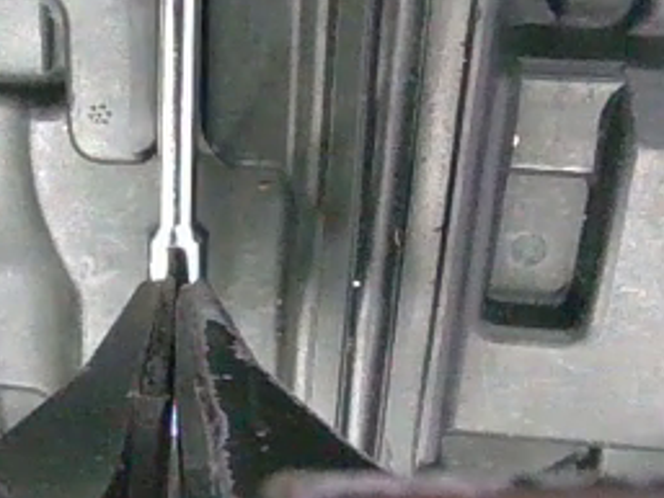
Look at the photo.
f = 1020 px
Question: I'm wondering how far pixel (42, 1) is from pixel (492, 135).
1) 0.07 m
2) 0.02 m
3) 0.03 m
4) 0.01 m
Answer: 1

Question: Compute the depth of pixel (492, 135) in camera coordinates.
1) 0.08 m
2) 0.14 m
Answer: 2

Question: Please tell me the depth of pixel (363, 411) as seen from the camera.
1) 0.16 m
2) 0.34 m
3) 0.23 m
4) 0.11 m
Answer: 1

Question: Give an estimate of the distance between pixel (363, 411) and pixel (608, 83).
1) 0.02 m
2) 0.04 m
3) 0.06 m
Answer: 3

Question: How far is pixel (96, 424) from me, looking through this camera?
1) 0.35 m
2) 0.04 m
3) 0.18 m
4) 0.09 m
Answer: 4

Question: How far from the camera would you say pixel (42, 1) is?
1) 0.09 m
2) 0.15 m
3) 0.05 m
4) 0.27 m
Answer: 2

